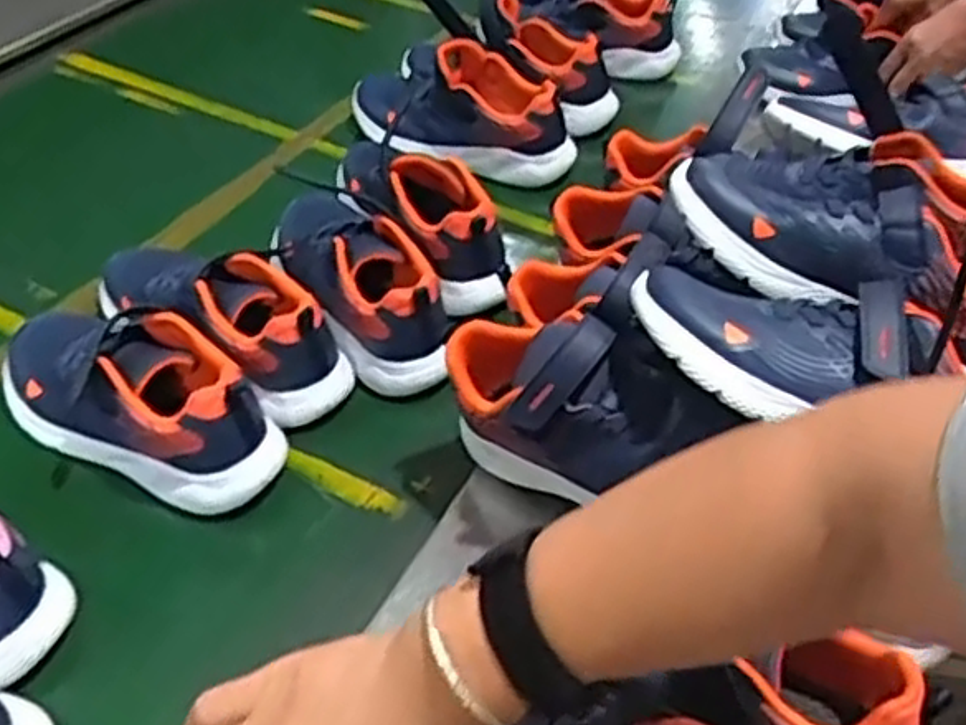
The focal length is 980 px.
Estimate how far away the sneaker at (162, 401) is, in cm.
71.8
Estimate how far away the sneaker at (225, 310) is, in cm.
79.3
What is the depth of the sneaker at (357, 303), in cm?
83.7
